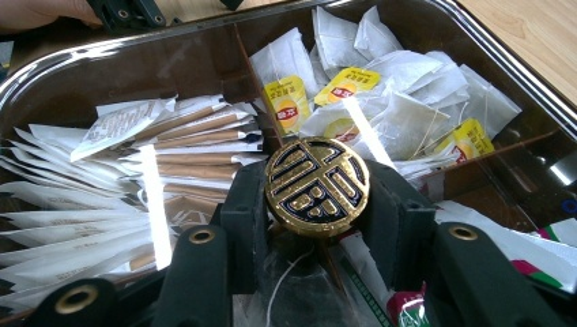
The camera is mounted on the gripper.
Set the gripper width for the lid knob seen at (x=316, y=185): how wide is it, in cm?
3.1 centimeters.
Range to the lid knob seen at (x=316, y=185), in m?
0.089 meters.
